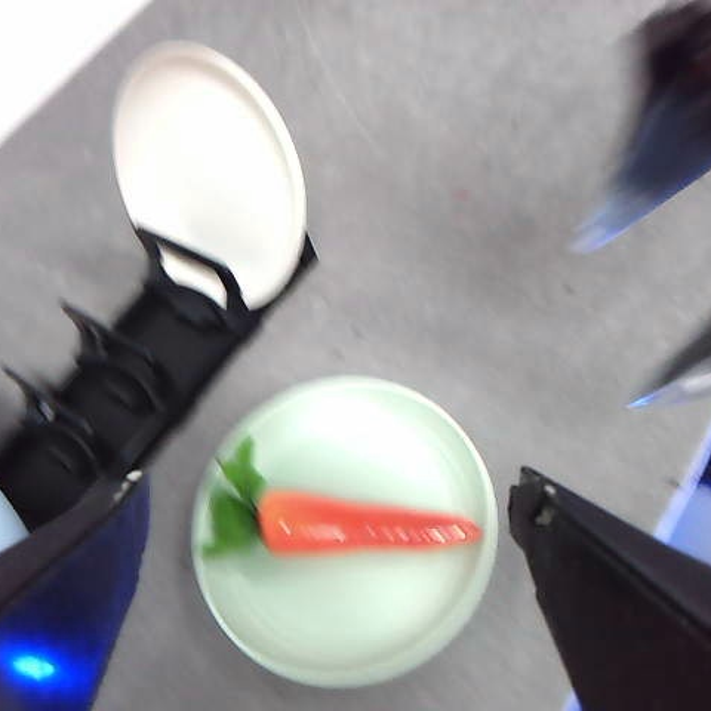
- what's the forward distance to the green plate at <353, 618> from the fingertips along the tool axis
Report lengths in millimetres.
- 227 mm
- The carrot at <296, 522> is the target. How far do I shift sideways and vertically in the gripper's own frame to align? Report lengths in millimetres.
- 23 mm left, 180 mm down
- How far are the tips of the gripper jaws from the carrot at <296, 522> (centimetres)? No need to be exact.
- 31 cm
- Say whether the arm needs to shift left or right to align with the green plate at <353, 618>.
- Right
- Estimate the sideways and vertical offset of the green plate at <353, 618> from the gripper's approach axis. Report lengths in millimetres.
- 13 mm right, 233 mm down
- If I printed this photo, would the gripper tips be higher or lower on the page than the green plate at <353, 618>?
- Higher
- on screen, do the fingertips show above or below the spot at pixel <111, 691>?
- Above
